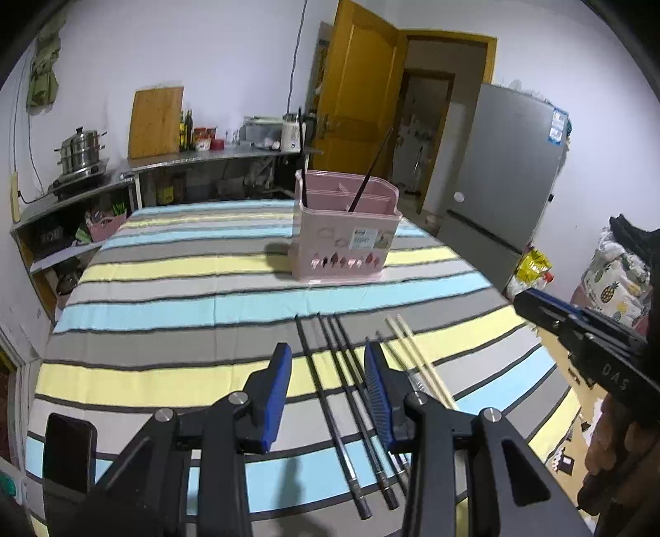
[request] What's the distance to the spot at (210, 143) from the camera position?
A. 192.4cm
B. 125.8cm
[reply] B. 125.8cm
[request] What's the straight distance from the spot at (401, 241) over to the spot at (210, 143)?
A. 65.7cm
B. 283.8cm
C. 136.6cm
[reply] C. 136.6cm
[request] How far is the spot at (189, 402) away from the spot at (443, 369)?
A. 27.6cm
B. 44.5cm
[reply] A. 27.6cm
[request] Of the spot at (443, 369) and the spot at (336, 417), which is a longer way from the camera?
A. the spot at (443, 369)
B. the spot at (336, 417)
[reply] A. the spot at (443, 369)
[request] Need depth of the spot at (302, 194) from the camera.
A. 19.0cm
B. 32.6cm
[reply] B. 32.6cm
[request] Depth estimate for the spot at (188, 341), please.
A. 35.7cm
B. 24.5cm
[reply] B. 24.5cm
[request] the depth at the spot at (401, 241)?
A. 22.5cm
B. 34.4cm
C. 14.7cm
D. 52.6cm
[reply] D. 52.6cm
